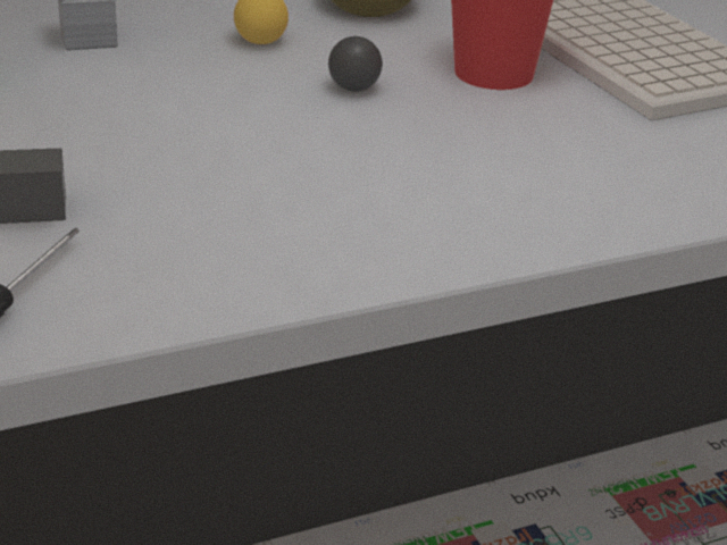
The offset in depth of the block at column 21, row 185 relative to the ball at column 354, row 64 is -17.1 cm.
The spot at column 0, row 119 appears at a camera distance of 89.0 cm.
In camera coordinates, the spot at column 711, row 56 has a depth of 100.4 cm.
